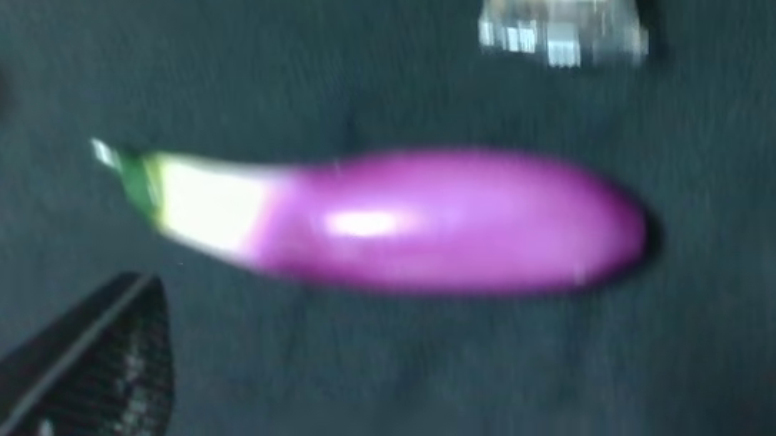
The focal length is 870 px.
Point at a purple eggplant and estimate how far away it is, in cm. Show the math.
Pixel: (408, 220)
Opposite edges: (147, 214), (643, 225)
Apparent span = √((643 - 147)² + (225 - 214)²) = 496 px
Physical span ≈ 18.0 cm
Distance = focal length × physical span / apparent span = 870 × 18.0 / 496 = 31.6 cm
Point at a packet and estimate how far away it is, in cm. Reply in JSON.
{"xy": [560, 9], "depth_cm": 29.4}
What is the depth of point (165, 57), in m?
0.338
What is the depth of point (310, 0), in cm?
33.1
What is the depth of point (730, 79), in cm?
31.4
